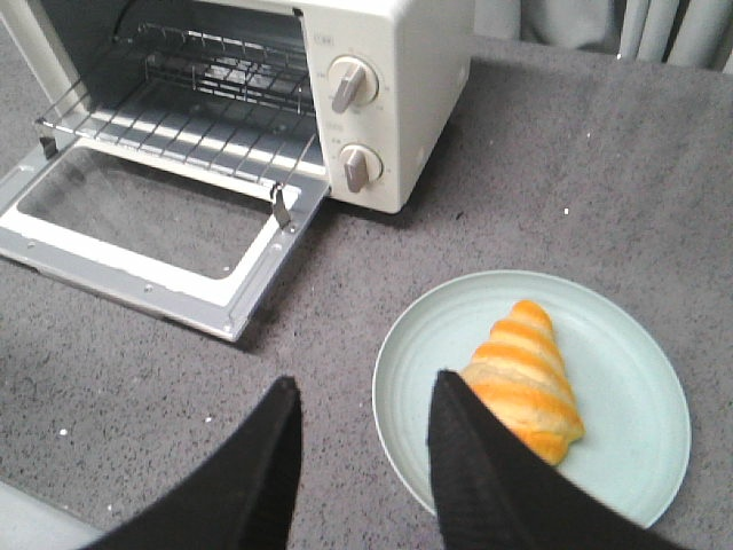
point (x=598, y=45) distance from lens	65.4 cm
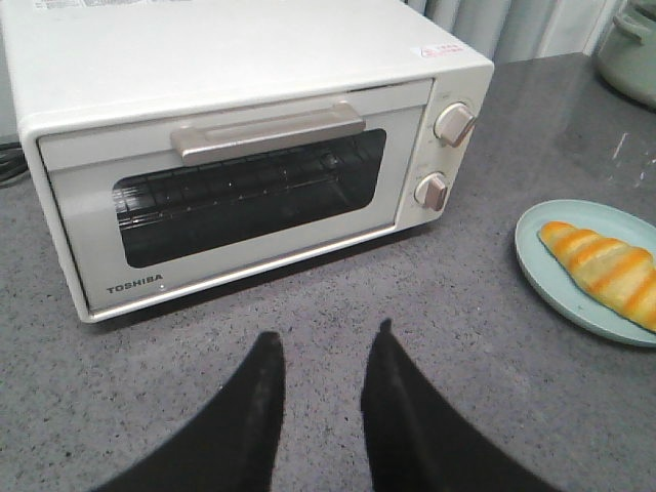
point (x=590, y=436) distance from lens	40.5 cm
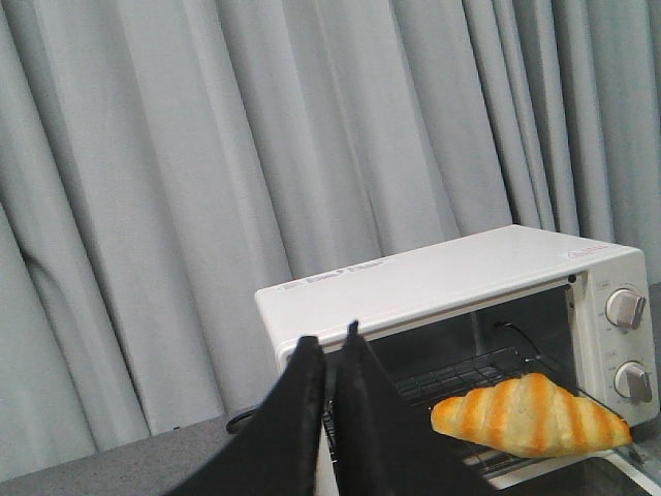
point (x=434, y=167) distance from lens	77.5 cm
